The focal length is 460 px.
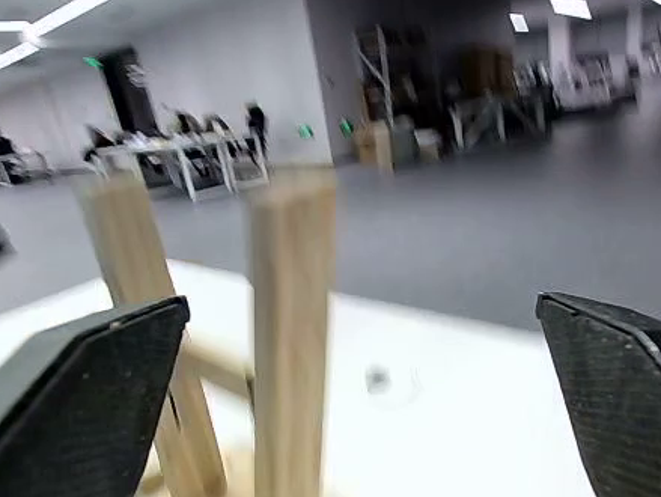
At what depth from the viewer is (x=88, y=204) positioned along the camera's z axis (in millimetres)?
276

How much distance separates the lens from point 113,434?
73mm

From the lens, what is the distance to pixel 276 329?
195mm

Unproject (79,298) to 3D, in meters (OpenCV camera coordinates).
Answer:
(-0.441, 0.090, 0.826)

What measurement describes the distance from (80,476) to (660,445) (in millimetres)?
81

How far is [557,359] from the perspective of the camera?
8.9cm

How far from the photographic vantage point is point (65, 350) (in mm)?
67

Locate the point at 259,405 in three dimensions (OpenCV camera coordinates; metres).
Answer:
(-0.033, 0.073, 0.209)

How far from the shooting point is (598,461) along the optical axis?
74 mm

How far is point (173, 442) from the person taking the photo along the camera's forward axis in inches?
11.66

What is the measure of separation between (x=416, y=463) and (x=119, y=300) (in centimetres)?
24.2

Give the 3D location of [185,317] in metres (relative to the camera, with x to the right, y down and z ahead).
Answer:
(-0.031, 0.015, 0.101)

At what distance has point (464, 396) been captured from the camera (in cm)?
40.4

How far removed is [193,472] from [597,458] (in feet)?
0.967

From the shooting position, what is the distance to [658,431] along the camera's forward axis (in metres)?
0.060
